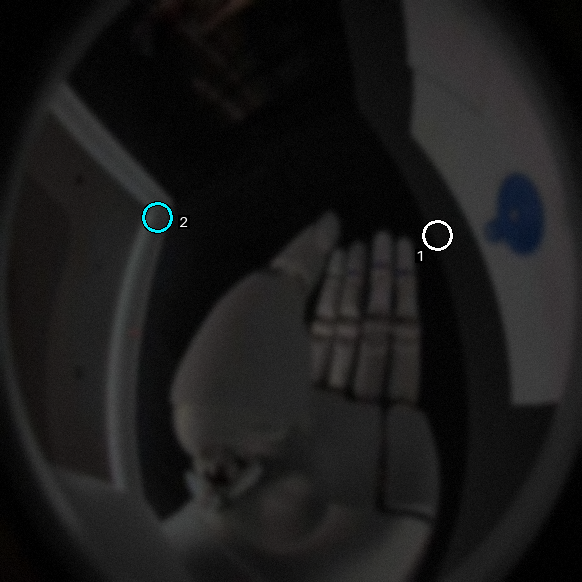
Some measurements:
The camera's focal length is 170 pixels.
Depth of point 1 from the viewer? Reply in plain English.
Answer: From the viewpoint of this photo, point 1 is 22.0 cm away.
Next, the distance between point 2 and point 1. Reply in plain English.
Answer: The distance of point 2 from point 1 is about 196.5 cm.
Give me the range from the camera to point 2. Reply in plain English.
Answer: The camera is separated from point 2 by 123.7 cm.
